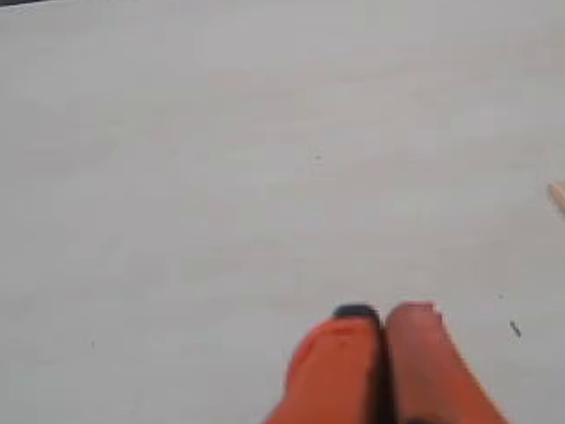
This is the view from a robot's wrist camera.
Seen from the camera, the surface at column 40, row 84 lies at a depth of 572 millimeters.
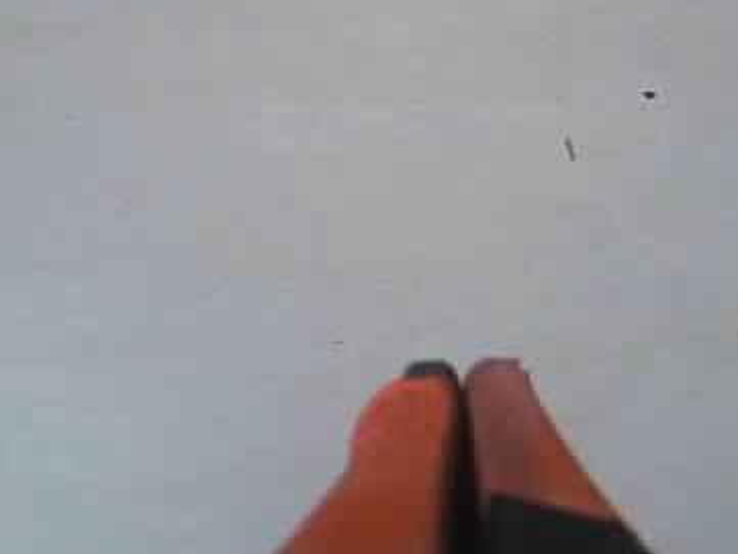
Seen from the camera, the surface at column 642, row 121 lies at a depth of 344 millimeters.
